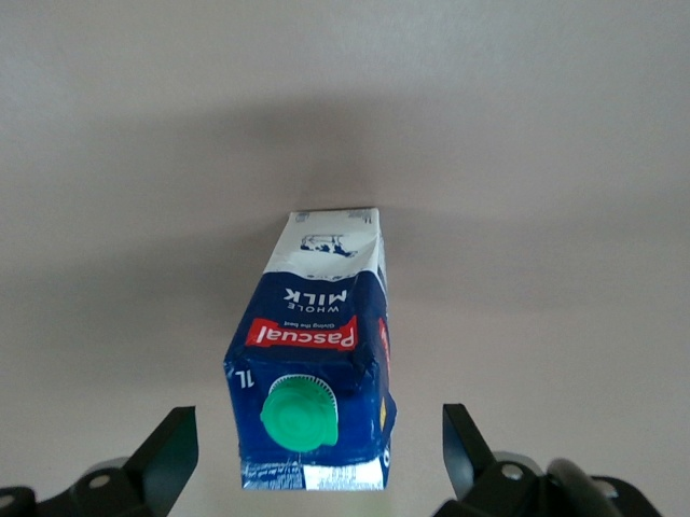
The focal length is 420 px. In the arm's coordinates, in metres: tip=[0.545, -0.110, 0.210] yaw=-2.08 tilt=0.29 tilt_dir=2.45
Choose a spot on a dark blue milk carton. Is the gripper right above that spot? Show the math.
Dark blue milk carton: at (307, 360)
Where the gripper would land: (323, 387)
Error right in the picture ≈ -0.008 m
Error up in the picture ≈ 0.007 m
Picture right, in the arm's axes = (cos(yaw), sin(yaw)) = (cos(-2.08), sin(-2.08)) = (-0.487, -0.873)
Picture up, in the arm's axes = (-sin(yaw), cos(yaw)) = (0.873, -0.487)
Move = error right × picture right + error up × picture up = -0.008 × (-0.487, -0.873) + 0.007 × (0.873, -0.487) = (0.010, 0.004) m
Goal = tip + move = (0.545, -0.110) + (0.010, 0.004) = (0.555, -0.106) m
Length of the move = √(0.010² + 0.004²) = 0.011 m
Lined up (within 0.02 m)? 0.011 < 0.02, so yes
